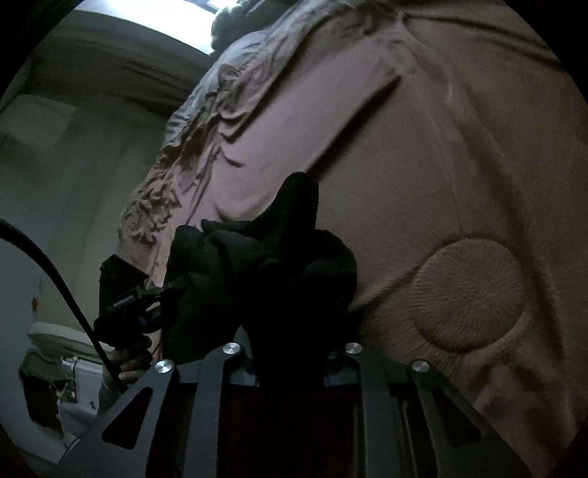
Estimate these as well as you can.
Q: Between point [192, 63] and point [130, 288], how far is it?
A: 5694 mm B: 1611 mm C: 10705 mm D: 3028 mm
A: B
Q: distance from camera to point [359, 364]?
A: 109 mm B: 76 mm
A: B
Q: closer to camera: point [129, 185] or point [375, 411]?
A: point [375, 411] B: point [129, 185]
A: A
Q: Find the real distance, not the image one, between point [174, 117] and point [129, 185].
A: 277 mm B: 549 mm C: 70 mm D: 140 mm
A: B
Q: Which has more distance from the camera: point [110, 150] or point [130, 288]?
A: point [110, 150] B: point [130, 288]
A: A
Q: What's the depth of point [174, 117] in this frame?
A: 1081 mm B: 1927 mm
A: A
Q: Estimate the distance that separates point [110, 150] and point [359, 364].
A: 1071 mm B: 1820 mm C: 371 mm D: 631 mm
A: B
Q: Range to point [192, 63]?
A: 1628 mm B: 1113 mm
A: B
